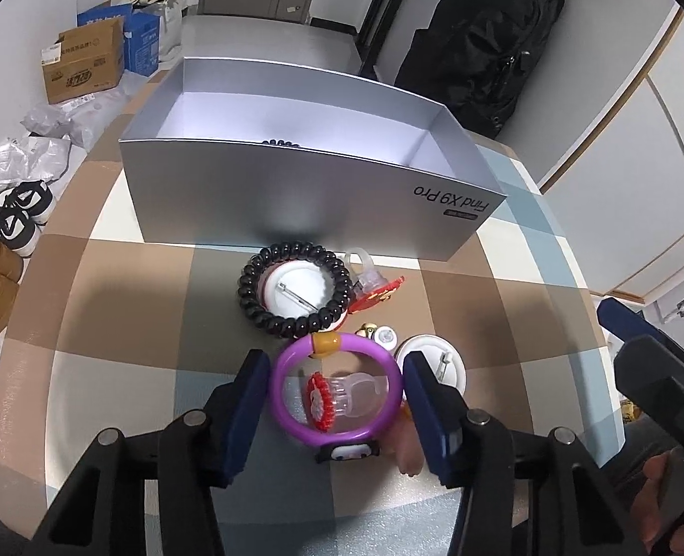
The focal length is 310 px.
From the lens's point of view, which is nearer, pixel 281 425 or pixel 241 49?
pixel 281 425

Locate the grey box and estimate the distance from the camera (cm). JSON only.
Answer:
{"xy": [285, 203], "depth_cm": 12.8}

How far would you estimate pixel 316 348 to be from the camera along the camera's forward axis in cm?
12.1

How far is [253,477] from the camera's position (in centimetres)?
9.7

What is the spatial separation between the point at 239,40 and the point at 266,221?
1803 mm

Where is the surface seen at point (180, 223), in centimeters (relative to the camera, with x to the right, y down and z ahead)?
(-7.4, -2.5, 12.7)

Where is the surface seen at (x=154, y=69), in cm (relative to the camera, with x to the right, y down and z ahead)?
(-78.3, -89.1, 89.3)

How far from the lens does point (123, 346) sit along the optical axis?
0.105 meters

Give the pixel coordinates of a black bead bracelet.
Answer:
(294, 295)

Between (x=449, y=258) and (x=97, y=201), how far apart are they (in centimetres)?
21.9

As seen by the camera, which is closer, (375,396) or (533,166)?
(375,396)

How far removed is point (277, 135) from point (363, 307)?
0.436ft

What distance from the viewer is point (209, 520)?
0.041 m

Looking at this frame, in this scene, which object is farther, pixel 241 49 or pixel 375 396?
pixel 241 49

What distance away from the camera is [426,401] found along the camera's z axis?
83 millimetres

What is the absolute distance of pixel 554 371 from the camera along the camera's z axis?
17.2cm

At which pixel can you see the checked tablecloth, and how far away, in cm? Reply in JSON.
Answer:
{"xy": [111, 342], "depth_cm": 10.3}

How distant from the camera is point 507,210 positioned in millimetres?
253

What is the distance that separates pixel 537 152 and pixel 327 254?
0.468m

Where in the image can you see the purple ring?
(335, 392)

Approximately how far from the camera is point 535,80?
38.2 centimetres
